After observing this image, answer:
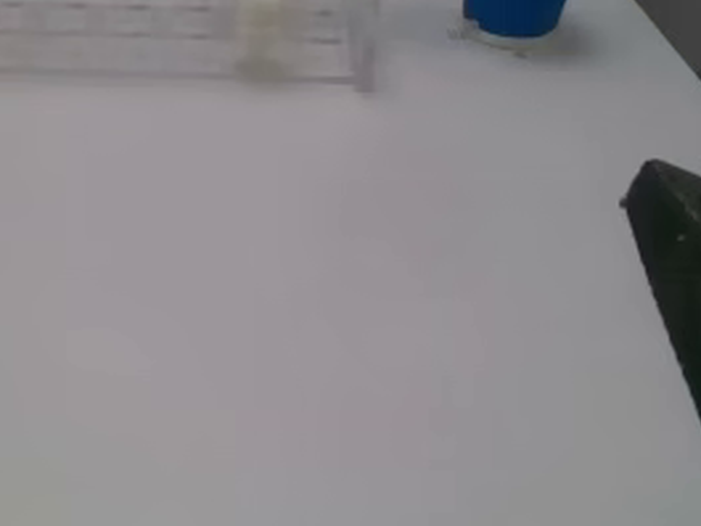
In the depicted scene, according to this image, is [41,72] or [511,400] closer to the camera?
[511,400]

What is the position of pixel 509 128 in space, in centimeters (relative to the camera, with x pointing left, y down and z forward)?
(-8.3, -7.2, 47.0)

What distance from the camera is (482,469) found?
31.0 centimetres

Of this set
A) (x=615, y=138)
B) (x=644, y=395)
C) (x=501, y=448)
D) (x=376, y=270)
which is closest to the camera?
(x=501, y=448)

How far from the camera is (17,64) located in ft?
1.52

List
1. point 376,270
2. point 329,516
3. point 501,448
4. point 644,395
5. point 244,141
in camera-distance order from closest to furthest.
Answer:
point 329,516 → point 501,448 → point 644,395 → point 376,270 → point 244,141

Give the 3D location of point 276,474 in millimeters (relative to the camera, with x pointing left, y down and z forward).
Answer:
(26, 72, 297)

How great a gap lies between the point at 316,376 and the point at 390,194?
12.0cm

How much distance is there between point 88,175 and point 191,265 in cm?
8.2

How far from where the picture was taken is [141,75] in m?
0.47

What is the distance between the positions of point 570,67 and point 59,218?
0.32 meters

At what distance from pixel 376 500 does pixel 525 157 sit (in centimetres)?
22.1

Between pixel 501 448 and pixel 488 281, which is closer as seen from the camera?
pixel 501 448

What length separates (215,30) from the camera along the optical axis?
0.47 metres

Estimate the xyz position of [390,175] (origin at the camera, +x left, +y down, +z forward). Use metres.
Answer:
(-0.018, -0.043, 0.429)

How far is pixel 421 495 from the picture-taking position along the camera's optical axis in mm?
298

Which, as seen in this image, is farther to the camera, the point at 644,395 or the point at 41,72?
the point at 41,72

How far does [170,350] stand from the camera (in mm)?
330

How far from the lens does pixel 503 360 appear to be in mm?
348

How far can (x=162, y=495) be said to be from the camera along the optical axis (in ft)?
0.94

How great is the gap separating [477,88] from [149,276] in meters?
0.23

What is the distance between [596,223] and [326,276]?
0.440 ft

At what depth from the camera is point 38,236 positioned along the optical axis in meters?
0.37
